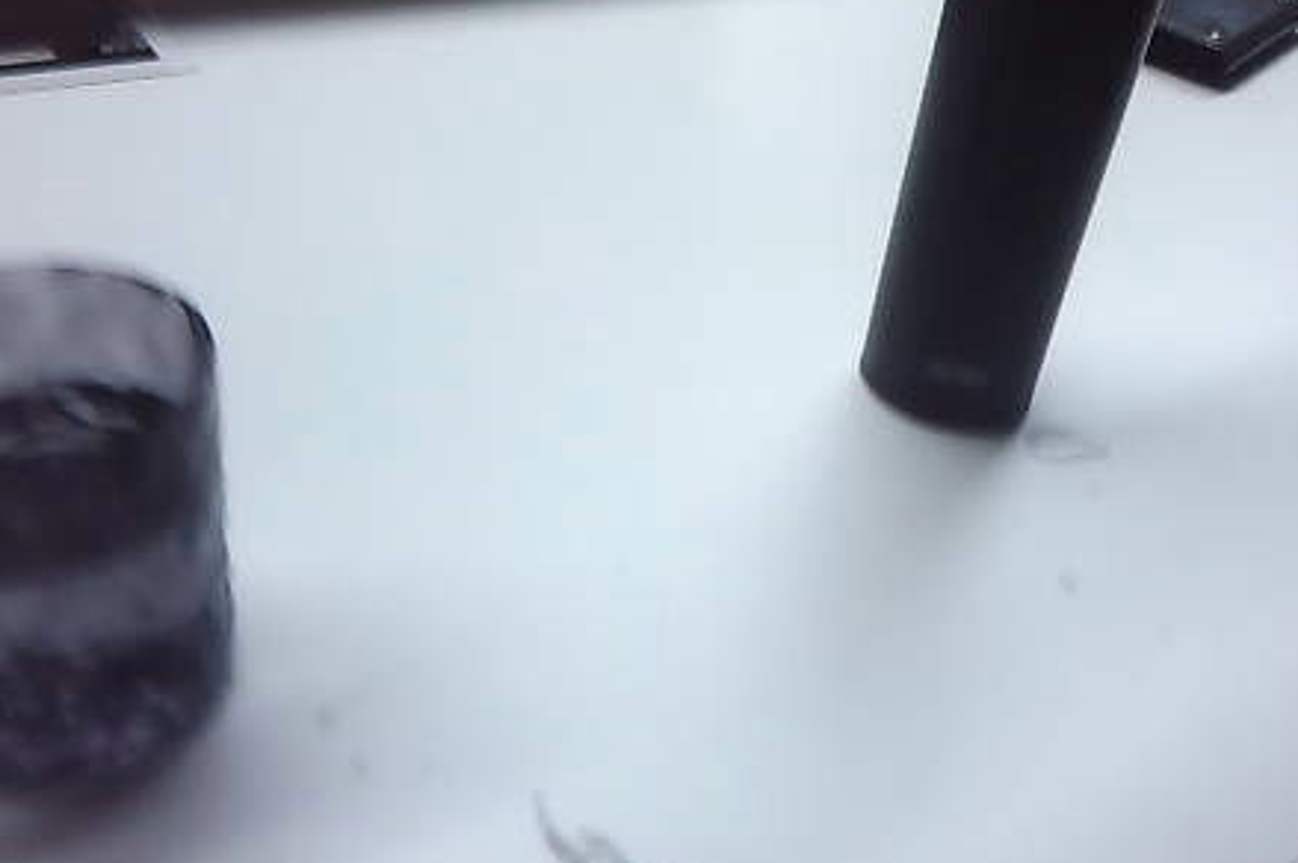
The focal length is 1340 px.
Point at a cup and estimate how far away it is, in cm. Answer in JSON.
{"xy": [13, 424], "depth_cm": 31.5}
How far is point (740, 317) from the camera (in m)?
0.515
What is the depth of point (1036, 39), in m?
0.391
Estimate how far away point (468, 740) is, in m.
0.332
